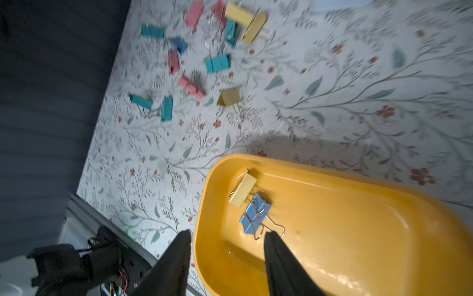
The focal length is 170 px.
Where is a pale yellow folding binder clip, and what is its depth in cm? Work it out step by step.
Location: (243, 189)
Edges: (233, 204), (251, 175)
Size in the image = √((251 − 233)² + (204 − 175)²) = 34 px
Physical size ≈ 5.0 cm
Distance from the camera = focal length × physical size ÷ size in the image = 170 × 5.0 ÷ 34 = 25.0 cm
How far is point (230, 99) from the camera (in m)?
0.276
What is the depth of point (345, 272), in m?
0.196
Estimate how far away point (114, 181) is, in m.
0.440
